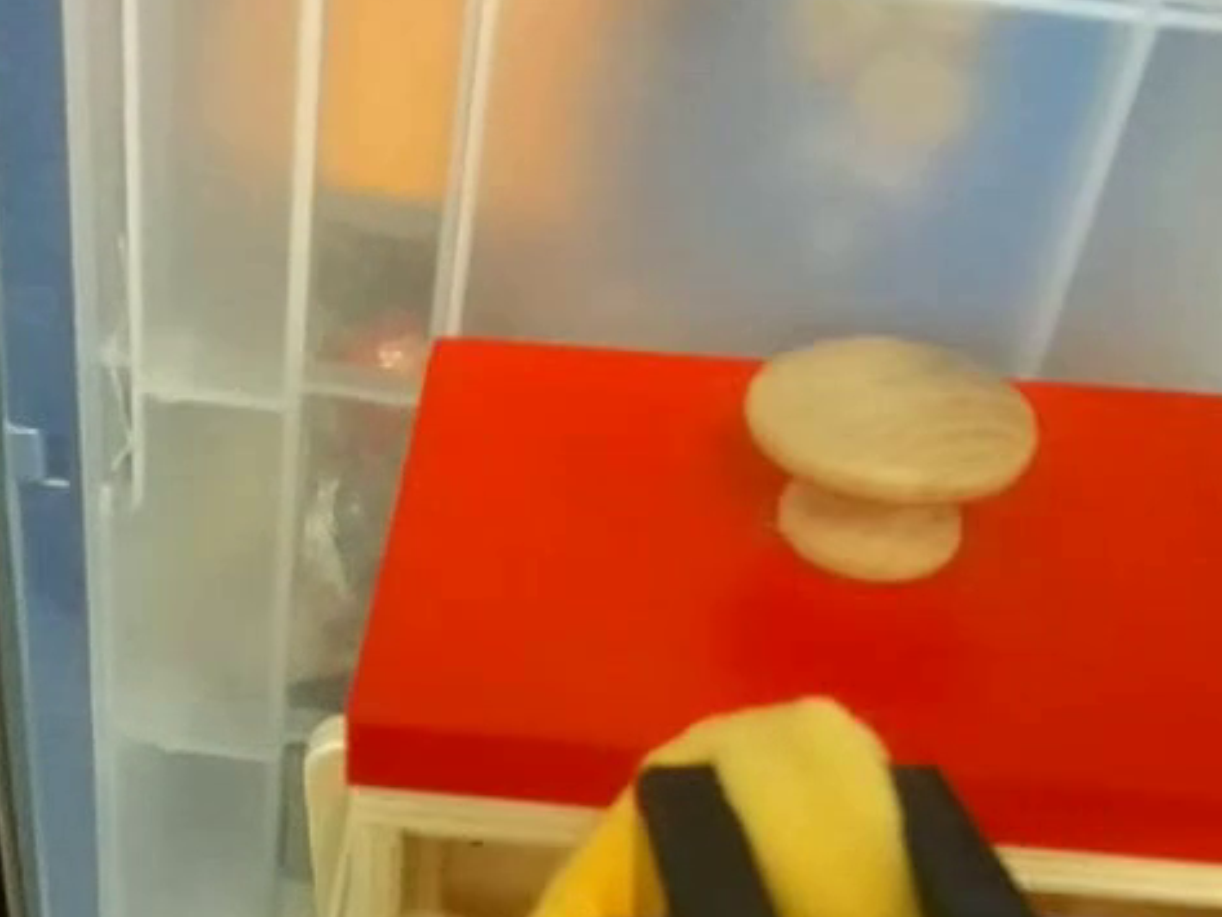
how wide would u say the round wooden knob is
Use m.
Answer:
0.03 m
